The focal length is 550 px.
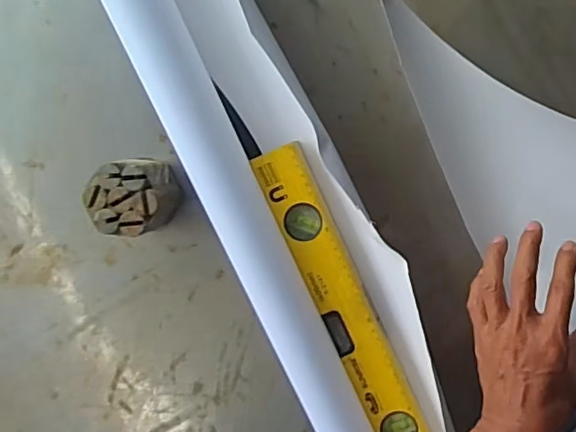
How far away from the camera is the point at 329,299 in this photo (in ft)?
1.866

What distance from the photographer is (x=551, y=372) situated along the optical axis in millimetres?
411

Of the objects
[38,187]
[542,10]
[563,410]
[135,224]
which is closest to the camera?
[563,410]

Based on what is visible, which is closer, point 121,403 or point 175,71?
point 175,71

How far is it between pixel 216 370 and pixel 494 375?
1.006 ft

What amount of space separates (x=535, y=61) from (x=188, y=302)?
1.433 feet

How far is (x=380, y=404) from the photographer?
57.4cm

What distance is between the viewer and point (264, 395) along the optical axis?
63.3cm

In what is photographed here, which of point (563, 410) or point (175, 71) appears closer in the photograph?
point (563, 410)

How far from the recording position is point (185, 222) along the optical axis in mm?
621

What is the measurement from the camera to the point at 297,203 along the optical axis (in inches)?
22.18

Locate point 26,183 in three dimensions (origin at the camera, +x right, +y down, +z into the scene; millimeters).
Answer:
(-262, -38, 645)

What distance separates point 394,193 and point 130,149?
30.1 cm

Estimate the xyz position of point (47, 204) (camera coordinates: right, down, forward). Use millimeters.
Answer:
(-246, -16, 658)

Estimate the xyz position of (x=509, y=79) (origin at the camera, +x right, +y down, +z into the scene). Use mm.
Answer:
(218, -134, 506)

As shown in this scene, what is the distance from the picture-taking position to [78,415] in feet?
2.240

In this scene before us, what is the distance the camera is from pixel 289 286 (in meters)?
0.566

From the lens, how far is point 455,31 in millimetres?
517

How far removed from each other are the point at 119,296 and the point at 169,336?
0.222 ft

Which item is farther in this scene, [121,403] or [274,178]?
[121,403]

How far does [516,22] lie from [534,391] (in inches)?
13.38

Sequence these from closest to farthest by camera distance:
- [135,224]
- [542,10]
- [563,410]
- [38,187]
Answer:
[563,410] < [542,10] < [135,224] < [38,187]

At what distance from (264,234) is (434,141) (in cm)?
18.9
